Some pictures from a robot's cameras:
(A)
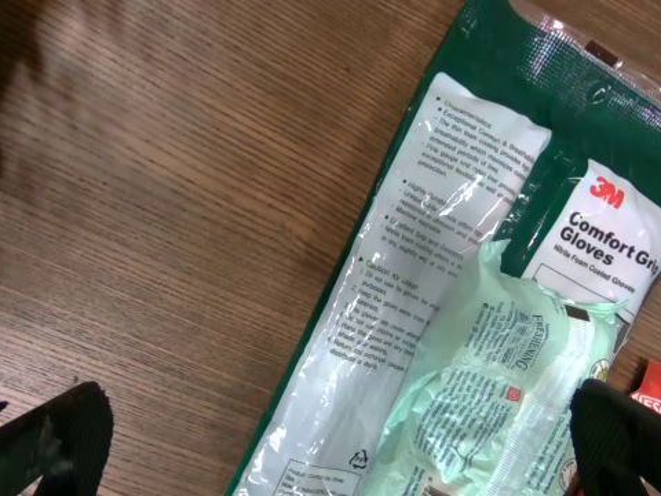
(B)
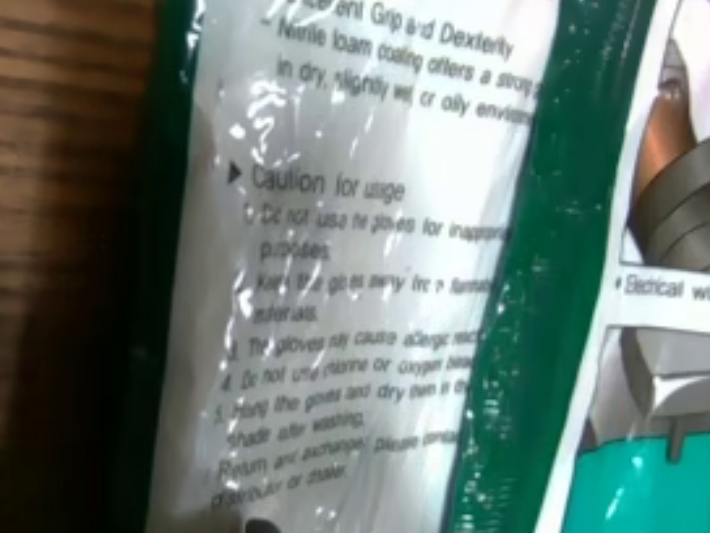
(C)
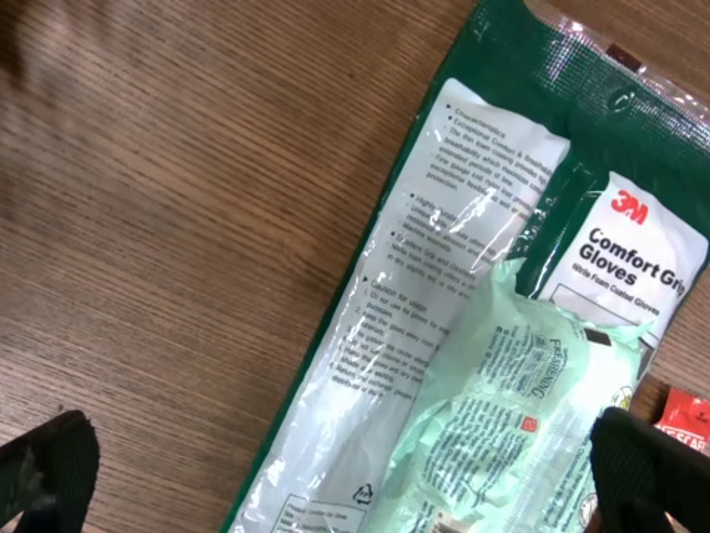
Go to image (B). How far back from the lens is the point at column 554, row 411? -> 13.4 centimetres
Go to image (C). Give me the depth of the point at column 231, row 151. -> 17.1 centimetres
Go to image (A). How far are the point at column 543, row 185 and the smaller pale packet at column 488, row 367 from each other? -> 8.0 centimetres
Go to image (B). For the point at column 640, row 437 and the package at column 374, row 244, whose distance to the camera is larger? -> the point at column 640, row 437
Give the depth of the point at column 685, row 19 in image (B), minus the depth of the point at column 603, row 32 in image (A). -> -5.1 centimetres
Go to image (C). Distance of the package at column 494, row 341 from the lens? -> 15.3 centimetres
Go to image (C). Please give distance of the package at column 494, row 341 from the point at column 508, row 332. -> 0.5 centimetres
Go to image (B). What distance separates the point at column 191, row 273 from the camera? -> 8.8 centimetres
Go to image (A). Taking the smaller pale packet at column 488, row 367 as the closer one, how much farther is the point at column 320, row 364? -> 3.4 centimetres
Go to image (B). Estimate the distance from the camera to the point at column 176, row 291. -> 8.8 centimetres
